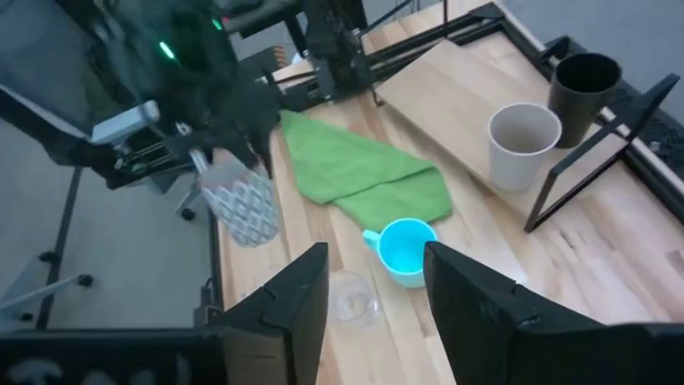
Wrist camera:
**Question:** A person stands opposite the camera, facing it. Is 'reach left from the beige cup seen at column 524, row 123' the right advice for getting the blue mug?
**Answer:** no

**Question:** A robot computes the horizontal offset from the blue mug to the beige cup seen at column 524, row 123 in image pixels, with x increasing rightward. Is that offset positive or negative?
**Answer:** positive

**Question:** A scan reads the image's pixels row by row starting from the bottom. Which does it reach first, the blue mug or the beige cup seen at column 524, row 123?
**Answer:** the blue mug

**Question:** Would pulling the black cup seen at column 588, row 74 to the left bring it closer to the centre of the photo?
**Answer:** yes

